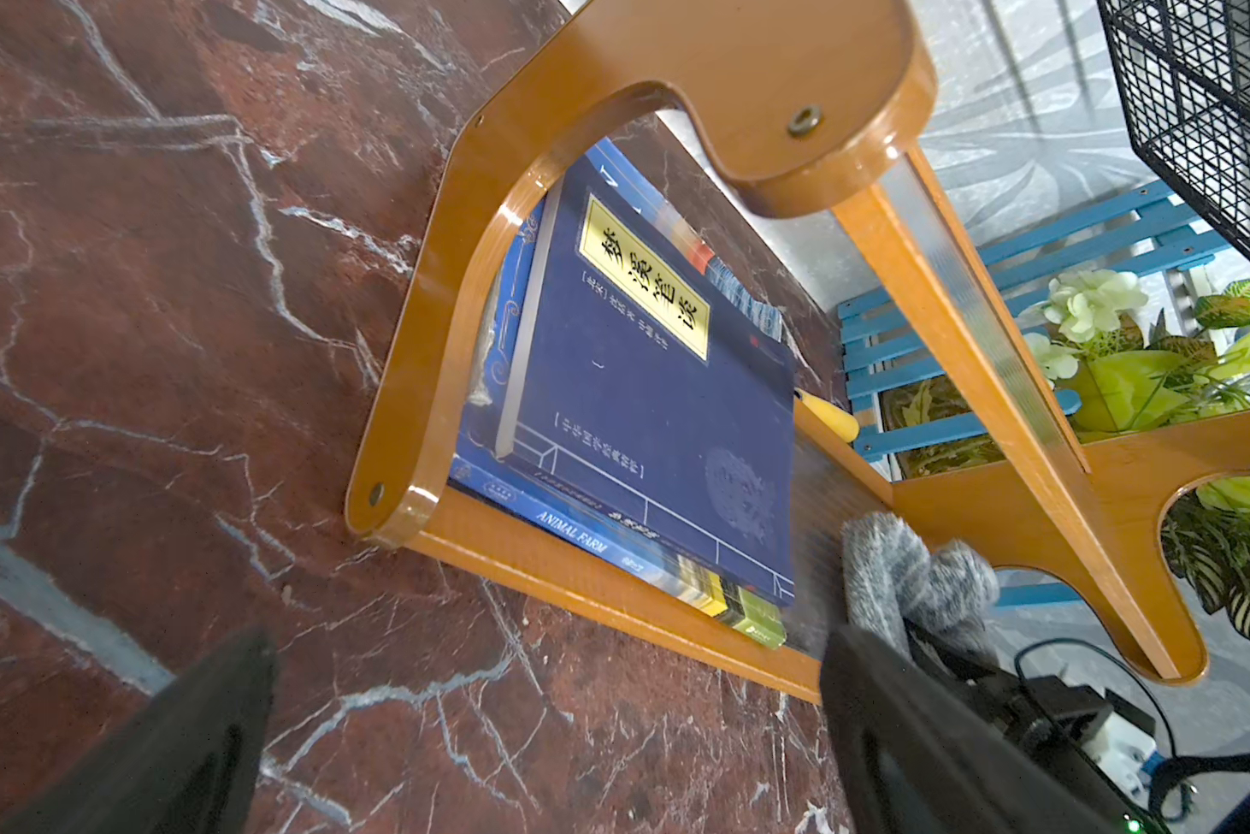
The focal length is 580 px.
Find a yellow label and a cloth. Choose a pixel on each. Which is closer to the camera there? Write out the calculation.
Yellow label: pixel (610, 245), depth ~ 24.7 cm
Cloth: pixel (940, 591), depth ~ 40.3 cm
Comparison: 24.7 < 40.3
Closer to the camera: yellow label
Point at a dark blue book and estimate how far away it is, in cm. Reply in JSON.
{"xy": [645, 417], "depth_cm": 23.1}
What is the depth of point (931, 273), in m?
0.122
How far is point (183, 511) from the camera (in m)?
0.150
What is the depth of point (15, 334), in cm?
13.8
